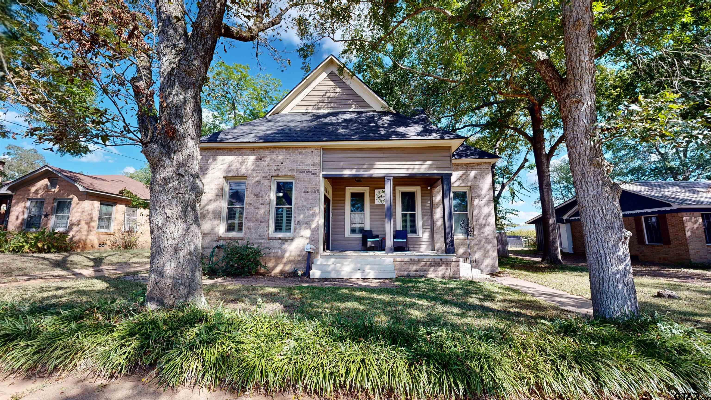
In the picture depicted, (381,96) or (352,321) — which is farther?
(381,96)

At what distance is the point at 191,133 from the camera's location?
4.37 metres

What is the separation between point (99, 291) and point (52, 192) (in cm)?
1422

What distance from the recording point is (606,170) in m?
4.15

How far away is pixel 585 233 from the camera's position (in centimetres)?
429

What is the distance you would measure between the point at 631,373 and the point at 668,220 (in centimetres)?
1564

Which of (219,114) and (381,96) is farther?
(219,114)

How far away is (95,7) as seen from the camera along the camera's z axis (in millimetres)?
3709

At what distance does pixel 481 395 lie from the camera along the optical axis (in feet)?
8.22

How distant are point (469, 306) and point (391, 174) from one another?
5.19 meters

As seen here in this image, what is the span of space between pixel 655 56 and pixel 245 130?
13391mm

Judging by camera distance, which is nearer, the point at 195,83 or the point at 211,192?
the point at 195,83

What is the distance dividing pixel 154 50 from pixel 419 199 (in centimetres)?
935

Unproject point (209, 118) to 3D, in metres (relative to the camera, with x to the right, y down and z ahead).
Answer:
(-11.38, -6.33, 20.98)

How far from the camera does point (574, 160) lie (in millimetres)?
4398

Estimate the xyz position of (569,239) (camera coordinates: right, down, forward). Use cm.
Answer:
(1593, 292, 2006)

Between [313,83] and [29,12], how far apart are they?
877cm

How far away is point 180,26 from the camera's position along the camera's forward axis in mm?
4617

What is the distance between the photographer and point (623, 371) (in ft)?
8.67

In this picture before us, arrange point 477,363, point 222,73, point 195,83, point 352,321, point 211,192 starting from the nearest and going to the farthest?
1. point 477,363
2. point 352,321
3. point 195,83
4. point 211,192
5. point 222,73

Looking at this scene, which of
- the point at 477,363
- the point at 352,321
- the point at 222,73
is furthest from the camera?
the point at 222,73

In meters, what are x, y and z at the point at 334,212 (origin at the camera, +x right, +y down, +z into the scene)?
(-0.90, 0.51, 11.52)

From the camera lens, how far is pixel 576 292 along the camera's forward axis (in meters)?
6.57
